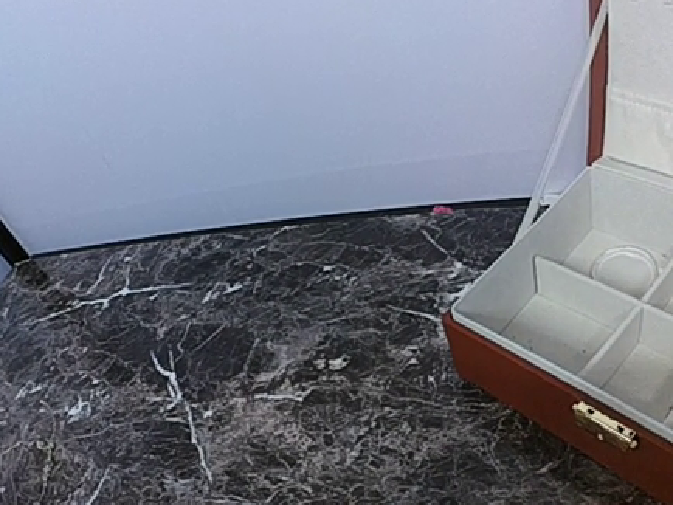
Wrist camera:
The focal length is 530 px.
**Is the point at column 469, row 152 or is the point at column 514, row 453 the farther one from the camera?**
point at column 469, row 152

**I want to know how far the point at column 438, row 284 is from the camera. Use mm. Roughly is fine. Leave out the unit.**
407

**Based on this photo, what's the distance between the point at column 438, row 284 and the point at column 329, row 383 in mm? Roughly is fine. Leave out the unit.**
114

